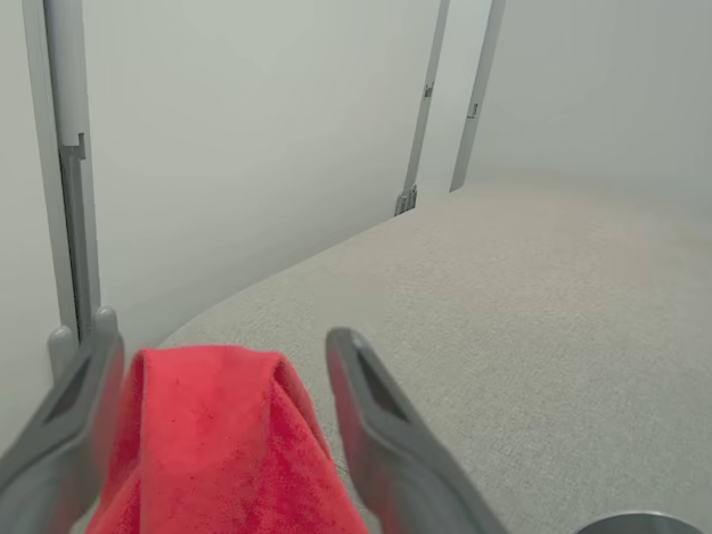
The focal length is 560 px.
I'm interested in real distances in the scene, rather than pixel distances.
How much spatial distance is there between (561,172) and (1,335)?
1.25 m

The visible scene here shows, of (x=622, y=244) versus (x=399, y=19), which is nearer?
(x=622, y=244)

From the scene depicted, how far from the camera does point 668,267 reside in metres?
0.85

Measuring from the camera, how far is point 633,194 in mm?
1307

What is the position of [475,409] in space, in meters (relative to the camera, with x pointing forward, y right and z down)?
(0.486, 0.099, 0.120)

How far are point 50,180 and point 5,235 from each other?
0.09m

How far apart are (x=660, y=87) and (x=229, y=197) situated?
3.041 feet

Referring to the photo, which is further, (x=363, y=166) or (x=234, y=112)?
(x=363, y=166)

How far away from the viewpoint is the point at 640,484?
1.439ft

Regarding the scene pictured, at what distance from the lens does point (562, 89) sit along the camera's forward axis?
4.507ft

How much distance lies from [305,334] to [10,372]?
1.380 ft

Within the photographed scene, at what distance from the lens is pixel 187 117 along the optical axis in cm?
81.9

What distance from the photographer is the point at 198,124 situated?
842 millimetres

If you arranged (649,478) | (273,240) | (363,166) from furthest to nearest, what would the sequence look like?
1. (363,166)
2. (273,240)
3. (649,478)

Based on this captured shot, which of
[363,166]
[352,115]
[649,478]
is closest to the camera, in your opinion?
[649,478]

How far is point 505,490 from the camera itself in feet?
1.37

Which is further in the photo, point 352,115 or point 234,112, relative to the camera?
point 352,115

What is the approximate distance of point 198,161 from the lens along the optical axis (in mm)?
866

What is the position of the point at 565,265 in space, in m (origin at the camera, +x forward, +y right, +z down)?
(0.778, 0.264, 0.000)

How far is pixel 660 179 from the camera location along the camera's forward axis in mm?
1348

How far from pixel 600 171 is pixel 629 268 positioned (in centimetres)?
65.6

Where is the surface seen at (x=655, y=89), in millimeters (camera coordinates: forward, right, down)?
(1295, 607, -364)

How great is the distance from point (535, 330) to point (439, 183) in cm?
101.8
